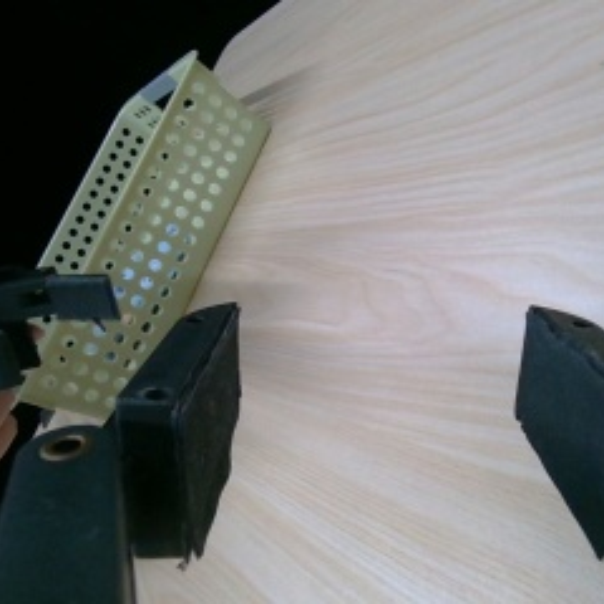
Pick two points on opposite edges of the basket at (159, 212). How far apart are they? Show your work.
True span ≈ 26.9 cm
Edges: (47, 407), (219, 85)
Span in pixels = sqrt((219 - 47)^2 + (407 - 85)^2) = 365 px
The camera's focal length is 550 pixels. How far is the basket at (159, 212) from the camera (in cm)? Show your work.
Depth = focal length * true span / span in pixels = 550 * 26.9 / 365 = 40.5 cm
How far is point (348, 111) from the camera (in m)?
0.37
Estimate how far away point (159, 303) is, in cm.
41.4
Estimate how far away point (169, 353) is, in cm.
8.1
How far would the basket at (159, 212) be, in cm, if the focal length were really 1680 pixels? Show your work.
Depth = focal length * true span / span in pixels = 1680 * 26.9 / 365 = 123.8 cm
